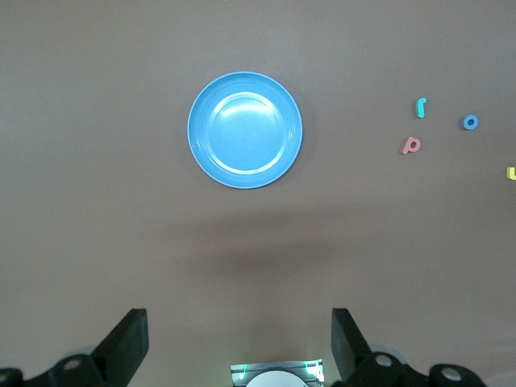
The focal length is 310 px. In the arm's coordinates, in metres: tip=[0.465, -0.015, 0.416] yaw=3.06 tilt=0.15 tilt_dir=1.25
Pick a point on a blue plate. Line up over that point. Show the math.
Blue plate: pixel (244, 120)
Going straight down, the gripper lands at: (262, 178)
Error right in the picture ≈ -0.030 m
Error up in the picture ≈ 0.102 m
Picture right, in the arm's axes = (cos(yaw), sin(yaw)) = (cos(3.06), sin(3.06)) = (-0.997, 0.082)
Picture up, in the arm's axes = (-sin(yaw), cos(yaw)) = (-0.082, -0.997)
Move = error right · picture right + error up · picture up = -0.030 · (-0.997, 0.082) + 0.102 · (-0.082, -0.997) = (0.022, -0.104) m
New position = tip + move = (0.465, -0.015) + (0.022, -0.104) = (0.487, -0.119) m
Length of the move = √(0.022² + (-0.104)²) = 0.106 m
Lined up before moving (within 0.02 m)? 0.106 ≥ 0.02, so no
